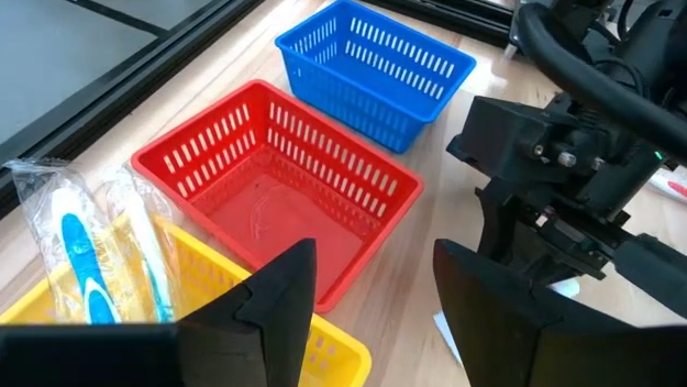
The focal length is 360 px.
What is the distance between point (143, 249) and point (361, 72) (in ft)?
0.94

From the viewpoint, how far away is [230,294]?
0.232 ft

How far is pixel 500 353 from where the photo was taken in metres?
0.07

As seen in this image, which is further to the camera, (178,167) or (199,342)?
(178,167)

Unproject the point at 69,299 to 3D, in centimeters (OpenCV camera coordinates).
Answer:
(-12.6, 4.9, 16.2)

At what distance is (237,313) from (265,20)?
43.5cm

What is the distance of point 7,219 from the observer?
0.24 metres

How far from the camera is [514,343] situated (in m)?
0.06

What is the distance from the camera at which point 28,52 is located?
5.280 ft

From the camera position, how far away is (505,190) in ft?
0.74

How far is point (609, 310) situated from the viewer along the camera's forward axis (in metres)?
0.26

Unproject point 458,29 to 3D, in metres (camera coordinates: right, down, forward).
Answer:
(0.151, -0.215, 0.464)

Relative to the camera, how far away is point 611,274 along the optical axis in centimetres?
28.0

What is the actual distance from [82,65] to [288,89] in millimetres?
1757

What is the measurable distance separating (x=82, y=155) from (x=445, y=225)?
294 millimetres

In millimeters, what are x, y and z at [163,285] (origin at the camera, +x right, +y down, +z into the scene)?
(-91, 46, 179)

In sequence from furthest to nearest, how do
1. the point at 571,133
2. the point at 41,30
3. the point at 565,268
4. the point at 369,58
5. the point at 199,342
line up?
the point at 41,30
the point at 369,58
the point at 565,268
the point at 571,133
the point at 199,342

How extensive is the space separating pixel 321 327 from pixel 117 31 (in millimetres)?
2165

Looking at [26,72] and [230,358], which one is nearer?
[230,358]

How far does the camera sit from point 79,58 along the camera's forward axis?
5.359ft

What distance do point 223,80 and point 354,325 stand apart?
265 millimetres

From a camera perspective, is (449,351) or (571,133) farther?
(449,351)

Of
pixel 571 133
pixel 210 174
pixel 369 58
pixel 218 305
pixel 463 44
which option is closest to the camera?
pixel 218 305
